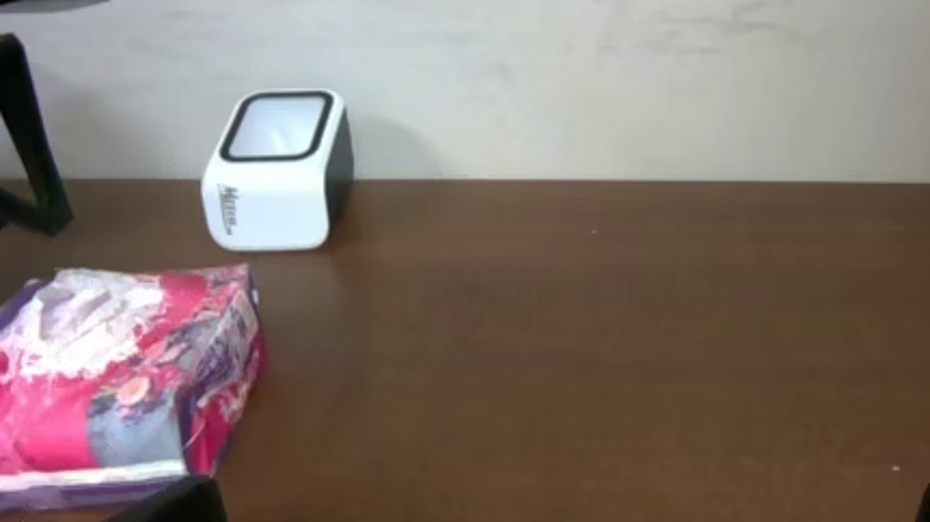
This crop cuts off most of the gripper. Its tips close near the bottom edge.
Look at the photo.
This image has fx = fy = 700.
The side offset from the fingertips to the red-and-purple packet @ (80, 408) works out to twenty centimetres left.
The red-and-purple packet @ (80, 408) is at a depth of twenty-nine centimetres.
